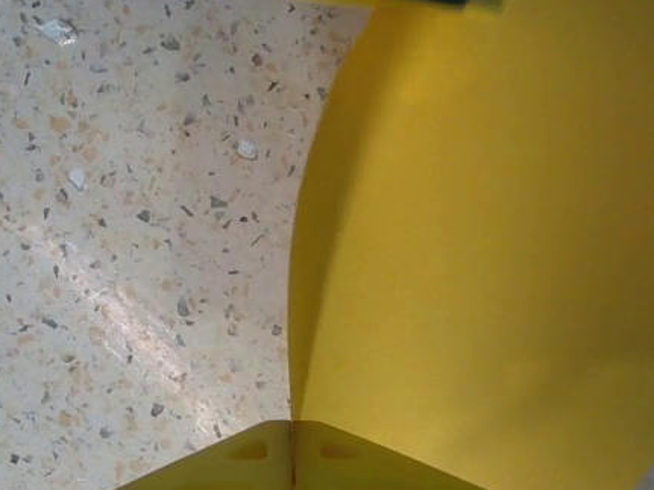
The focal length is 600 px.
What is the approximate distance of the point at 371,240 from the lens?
12.2 centimetres

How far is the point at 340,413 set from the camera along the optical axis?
12.7 cm

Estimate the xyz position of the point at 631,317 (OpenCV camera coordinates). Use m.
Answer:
(0.061, 0.015, 0.124)

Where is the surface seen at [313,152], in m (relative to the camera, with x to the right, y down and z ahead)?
(-0.003, -0.020, 0.129)

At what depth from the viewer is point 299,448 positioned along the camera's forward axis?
0.263 feet

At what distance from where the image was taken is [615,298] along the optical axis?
0.123m

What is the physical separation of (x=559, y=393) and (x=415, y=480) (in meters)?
0.064

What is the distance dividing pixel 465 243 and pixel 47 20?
0.356ft

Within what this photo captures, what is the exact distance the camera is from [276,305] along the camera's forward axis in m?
0.133

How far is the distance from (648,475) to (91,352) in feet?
0.409

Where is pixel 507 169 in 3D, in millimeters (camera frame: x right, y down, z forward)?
(36, -15, 121)

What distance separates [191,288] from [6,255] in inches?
1.88

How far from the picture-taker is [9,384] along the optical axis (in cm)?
14.1

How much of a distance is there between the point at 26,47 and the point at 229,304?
0.078 metres

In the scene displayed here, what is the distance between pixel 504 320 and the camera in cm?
12.4

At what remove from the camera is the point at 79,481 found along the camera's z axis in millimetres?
141

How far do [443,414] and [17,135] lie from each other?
11.7 cm

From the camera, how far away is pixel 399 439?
127mm
